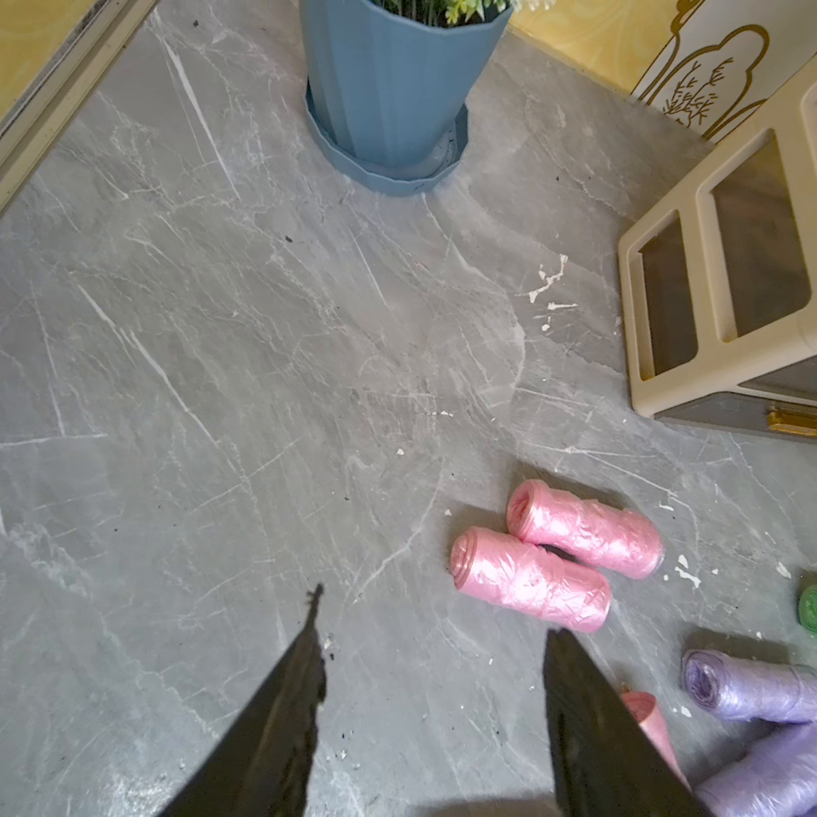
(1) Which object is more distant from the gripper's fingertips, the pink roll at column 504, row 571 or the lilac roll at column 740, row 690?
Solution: lilac roll
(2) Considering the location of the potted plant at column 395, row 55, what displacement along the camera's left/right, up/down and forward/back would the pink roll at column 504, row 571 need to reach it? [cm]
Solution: left: 6.4, then up: 27.9, then back: 1.5
